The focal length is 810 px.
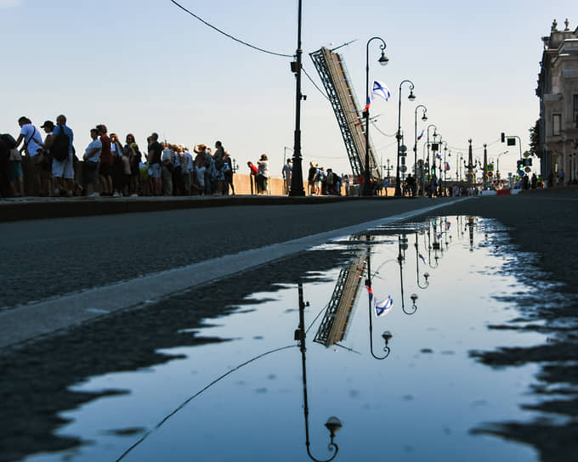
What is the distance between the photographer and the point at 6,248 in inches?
271

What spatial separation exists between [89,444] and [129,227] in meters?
9.40

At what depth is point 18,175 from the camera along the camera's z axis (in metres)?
15.7

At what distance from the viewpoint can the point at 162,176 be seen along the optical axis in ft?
75.8

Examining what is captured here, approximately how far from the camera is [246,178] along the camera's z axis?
37.0 metres

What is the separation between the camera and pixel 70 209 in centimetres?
1445

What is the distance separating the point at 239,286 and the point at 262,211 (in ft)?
48.5

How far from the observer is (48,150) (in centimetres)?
1608

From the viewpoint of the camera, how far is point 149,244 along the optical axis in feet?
23.0

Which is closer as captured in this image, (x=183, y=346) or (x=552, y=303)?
(x=183, y=346)

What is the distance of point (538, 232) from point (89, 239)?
14.1ft

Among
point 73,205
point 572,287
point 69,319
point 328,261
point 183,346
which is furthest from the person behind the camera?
point 73,205

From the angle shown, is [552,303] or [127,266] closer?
[552,303]

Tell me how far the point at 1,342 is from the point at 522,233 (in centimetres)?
609

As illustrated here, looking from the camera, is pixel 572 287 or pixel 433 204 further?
pixel 433 204

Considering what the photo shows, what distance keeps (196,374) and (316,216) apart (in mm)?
12670

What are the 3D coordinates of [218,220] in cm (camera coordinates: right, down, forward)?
(-109, -16, 1260)

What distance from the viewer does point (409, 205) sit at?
2489 centimetres

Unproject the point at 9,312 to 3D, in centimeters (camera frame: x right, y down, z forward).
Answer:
(-99, 29, 287)

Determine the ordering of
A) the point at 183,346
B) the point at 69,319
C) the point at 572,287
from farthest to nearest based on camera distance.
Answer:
the point at 572,287
the point at 69,319
the point at 183,346

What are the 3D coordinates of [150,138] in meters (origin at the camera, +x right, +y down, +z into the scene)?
(-3.58, -2.40, 20.95)

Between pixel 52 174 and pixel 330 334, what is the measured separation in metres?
15.0

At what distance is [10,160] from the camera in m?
15.4
